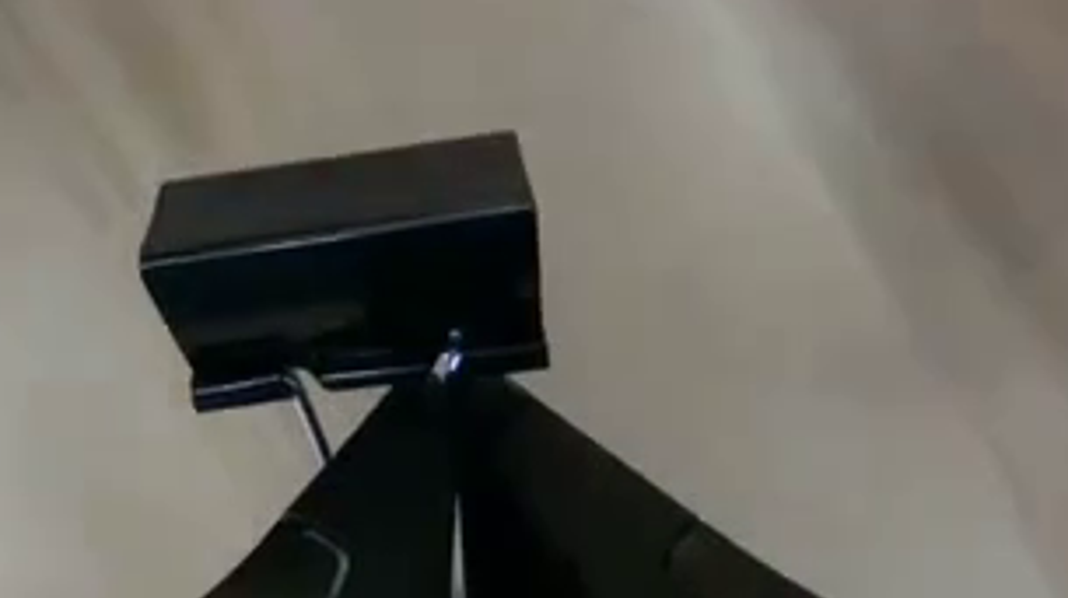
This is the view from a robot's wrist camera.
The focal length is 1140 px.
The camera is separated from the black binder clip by 9.8 centimeters.
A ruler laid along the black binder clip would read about 3.4 centimeters.
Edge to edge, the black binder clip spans 2.1 centimeters.
